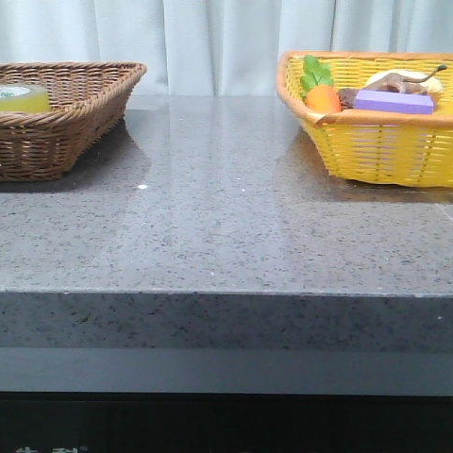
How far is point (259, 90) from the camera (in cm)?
84.3
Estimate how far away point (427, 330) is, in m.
0.26
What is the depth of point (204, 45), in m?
0.80
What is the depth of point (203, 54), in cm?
80.8
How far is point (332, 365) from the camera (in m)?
0.29
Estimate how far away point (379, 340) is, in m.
0.26
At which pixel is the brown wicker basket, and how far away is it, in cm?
(85, 97), 65.7 cm
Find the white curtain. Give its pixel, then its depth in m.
(186, 47), 0.799 m
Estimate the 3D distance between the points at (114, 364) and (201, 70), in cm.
63.6
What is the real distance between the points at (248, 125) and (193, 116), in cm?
10.3
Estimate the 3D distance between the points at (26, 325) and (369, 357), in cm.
20.6
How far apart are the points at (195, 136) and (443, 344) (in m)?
0.67
